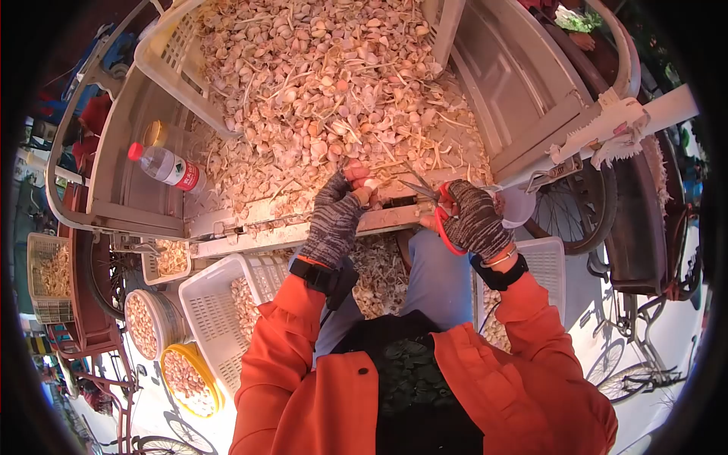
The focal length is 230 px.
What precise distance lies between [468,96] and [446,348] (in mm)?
516

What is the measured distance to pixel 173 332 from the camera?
2.245ft

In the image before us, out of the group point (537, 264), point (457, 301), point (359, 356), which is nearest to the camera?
point (359, 356)

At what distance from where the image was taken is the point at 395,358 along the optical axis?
28.9 cm

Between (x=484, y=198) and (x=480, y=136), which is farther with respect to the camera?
(x=480, y=136)

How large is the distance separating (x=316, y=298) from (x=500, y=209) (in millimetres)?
902

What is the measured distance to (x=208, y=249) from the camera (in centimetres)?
46.3

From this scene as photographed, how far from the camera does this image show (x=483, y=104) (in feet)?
1.339

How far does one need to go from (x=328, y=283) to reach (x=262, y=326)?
113 millimetres

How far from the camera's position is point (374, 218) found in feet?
1.446

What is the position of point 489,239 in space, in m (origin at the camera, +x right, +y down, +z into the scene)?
(0.176, 0.010, 0.294)

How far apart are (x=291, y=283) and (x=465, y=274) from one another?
0.328m

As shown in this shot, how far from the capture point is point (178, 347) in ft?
1.935

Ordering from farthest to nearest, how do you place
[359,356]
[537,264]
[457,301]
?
[537,264]
[457,301]
[359,356]

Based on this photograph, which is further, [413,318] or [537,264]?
[537,264]

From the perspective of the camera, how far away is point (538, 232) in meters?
0.840

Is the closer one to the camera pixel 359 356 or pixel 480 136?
pixel 359 356

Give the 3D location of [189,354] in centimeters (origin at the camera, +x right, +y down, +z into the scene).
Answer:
(-63.5, 44.5, 58.1)

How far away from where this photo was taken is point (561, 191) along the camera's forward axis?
0.625 meters

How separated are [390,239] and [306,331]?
1.983ft

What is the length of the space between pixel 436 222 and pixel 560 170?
0.212 metres

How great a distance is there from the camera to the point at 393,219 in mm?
439

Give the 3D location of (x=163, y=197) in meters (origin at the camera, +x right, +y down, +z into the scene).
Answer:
(-0.492, -0.084, 0.410)
